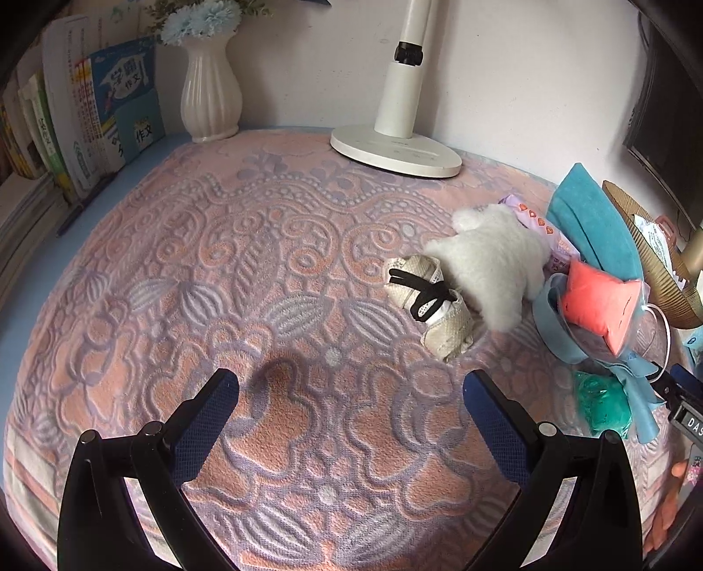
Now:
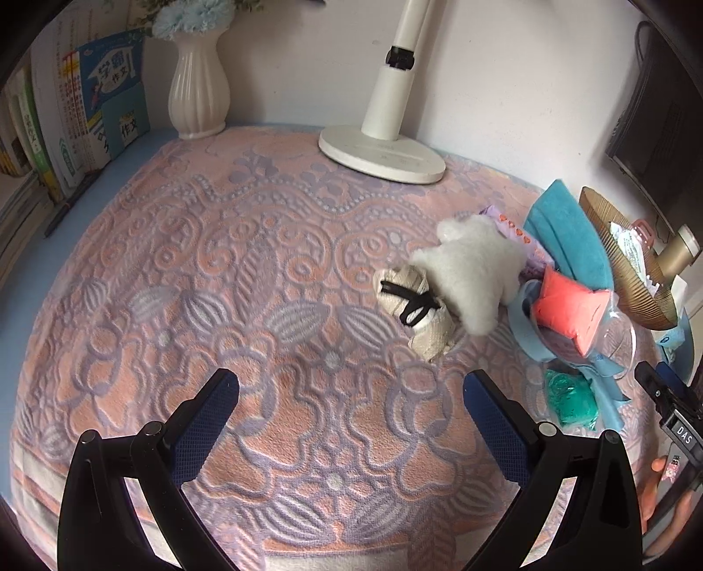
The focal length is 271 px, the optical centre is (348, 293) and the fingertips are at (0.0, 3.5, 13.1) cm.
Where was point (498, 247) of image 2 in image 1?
[518, 237]
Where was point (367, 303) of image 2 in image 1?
[375, 296]
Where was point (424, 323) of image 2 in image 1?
[437, 317]
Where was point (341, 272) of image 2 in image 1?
[348, 264]
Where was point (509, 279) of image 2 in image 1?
[533, 271]
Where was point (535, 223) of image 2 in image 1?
[557, 212]
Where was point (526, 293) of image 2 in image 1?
[552, 286]
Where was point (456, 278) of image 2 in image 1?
[473, 268]
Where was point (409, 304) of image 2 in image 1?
[420, 295]
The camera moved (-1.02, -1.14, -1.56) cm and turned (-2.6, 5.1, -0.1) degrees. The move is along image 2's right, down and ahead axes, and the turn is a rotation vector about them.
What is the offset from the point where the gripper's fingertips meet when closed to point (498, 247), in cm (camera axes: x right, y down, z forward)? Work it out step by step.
Match in image 1: (518, 237)
Lens distortion: too large to triangulate
Depth by eye ≈ 17.4 cm
Right of the camera ≈ 10.9 cm
Down from the camera ≈ -3.3 cm
From the fingertips = (right, down, depth) − fingertips = (10.9, -3.3, 17.4) − (0.0, 3.5, 13.1) = (10.9, -6.8, 4.3) cm
Would closing now pinch that exact spot? no
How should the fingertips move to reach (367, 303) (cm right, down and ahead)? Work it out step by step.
Match in image 1: (375, 296)
Lens distortion: small
With the camera's turn undone = (375, 296) rotated by (2.6, -5.1, 0.1) degrees = (351, 284)
Shift in y = 284 − 303 = -19 px
Pixels from centre = 284 − 293 = -9 px
Depth = (focal length × move down − pixels from centre × move ahead) / shift = (271 × (-1.14) − (-9) × (-1.56)) / (-19) = (-308.94 − 14.04) / (-19) = -322.98 / (-19) = 17.0 cm
Right of the camera = (x − centre x) × depth / focal length = (367 − 348) × 17.0 / 271 = 1.2 cm
Down from the camera = (y − centre y) × depth / focal length = (303 − 293) × 17.0 / 271 = 0.6 cm
From the fingertips = (right, down, depth) − fingertips = (1.2, 0.6, 17.0) − (0.0, 3.5, 13.1) = (1.2, -2.9, 3.9) cm
Would closing now pinch that exact spot? no
